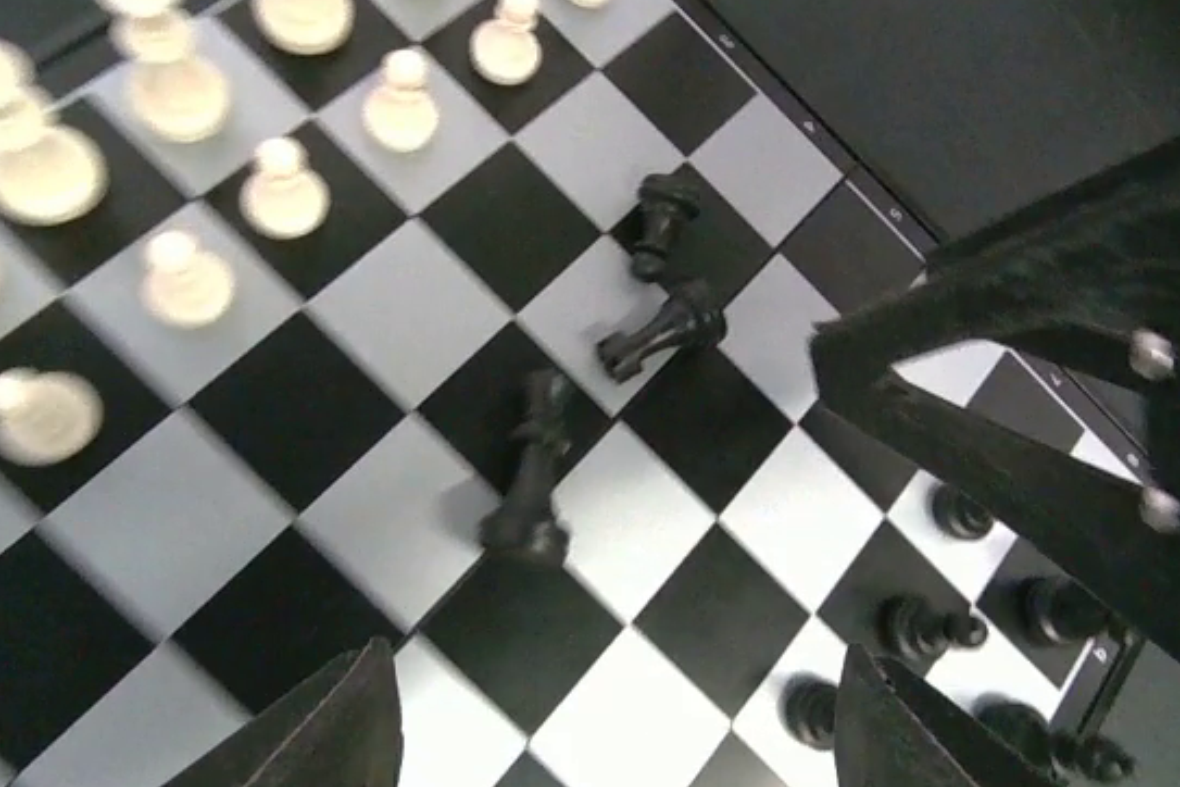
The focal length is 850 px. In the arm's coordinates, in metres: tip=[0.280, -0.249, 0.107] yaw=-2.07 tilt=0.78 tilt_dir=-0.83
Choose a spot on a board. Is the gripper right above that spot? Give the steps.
Board: pixel (281, 488)
Going straight down, the gripper lands at: (500, 680)
Gap right in the picture ≈ -0.046 m
Gap up in the picture ≈ 0.036 m
Picture right, in the arm's axes = (cos(yaw), sin(yaw)) = (cos(-2.07), sin(-2.07)) = (-0.479, -0.878)
Picture up, in the arm's axes = (-sin(yaw), cos(yaw)) = (0.878, -0.479)
Move = gap right · picture right + gap up · picture up = -0.046 · (-0.479, -0.878) + 0.036 · (0.878, -0.479) = (0.054, 0.023) m
New position = tip + move = (0.280, -0.249) + (0.054, 0.023) = (0.334, -0.226) m
Distance to move = √(0.054² + 0.023²) = 0.059 m
Lined up (within 0.02 m)? 0.059 ≥ 0.02, so no
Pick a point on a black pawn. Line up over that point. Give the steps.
Black pawn: pixel (687, 322)
Going straight down, the gripper lands at: (500, 680)
Gap right in the picture ≈ 0.035 m
Gap up in the picture ≈ 0.075 m
Picture right, in the arm's axes = (cos(yaw), sin(yaw)) = (cos(-2.07), sin(-2.07)) = (-0.479, -0.878)
Picture up, in the arm's axes = (-sin(yaw), cos(yaw)) = (0.878, -0.479)
Move = gap right · picture right + gap up · picture up = 0.035 · (-0.479, -0.878) + 0.075 · (0.878, -0.479) = (0.049, -0.067) m
New position = tip + move = (0.280, -0.249) + (0.049, -0.067) = (0.329, -0.316) m
Distance to move = √(0.049² + (-0.067)²) = 0.083 m
Lined up already (within 0.02 m)? 0.083 ≥ 0.02, so no
